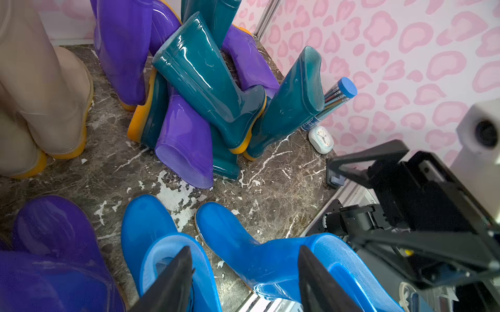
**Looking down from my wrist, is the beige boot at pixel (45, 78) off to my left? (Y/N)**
Y.

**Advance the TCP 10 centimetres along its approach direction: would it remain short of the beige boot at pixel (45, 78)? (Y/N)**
Y.

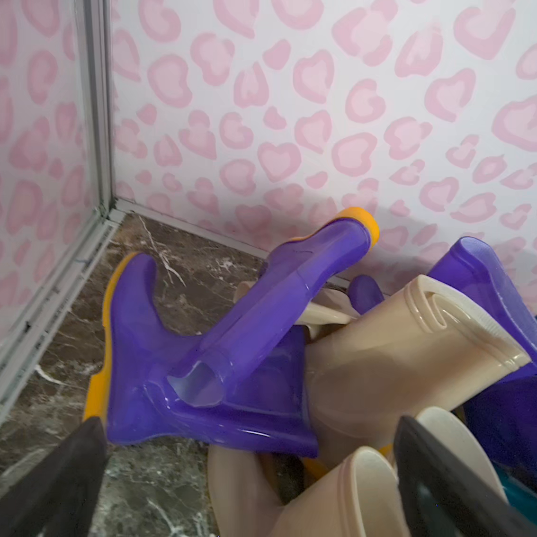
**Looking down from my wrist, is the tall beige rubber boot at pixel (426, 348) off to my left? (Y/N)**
N.

